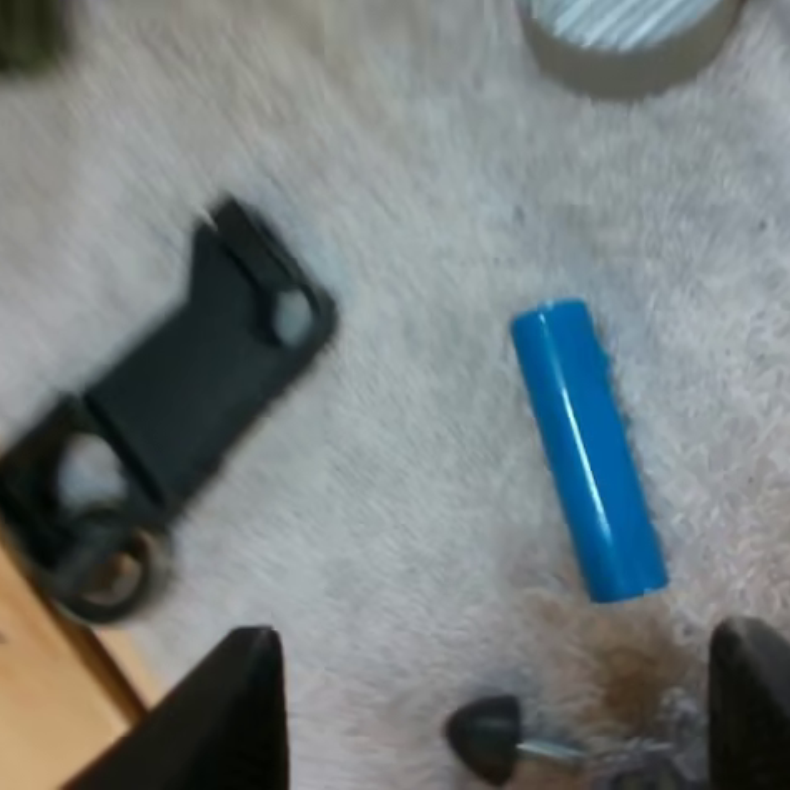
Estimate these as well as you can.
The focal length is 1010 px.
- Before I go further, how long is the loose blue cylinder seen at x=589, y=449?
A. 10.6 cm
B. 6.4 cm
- B
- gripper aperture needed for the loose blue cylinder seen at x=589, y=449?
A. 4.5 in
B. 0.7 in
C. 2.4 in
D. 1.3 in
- B
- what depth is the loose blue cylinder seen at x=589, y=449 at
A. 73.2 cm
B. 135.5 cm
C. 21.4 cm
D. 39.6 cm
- C
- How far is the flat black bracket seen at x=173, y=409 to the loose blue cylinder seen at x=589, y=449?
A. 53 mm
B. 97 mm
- B
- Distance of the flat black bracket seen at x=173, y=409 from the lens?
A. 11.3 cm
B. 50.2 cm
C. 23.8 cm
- C
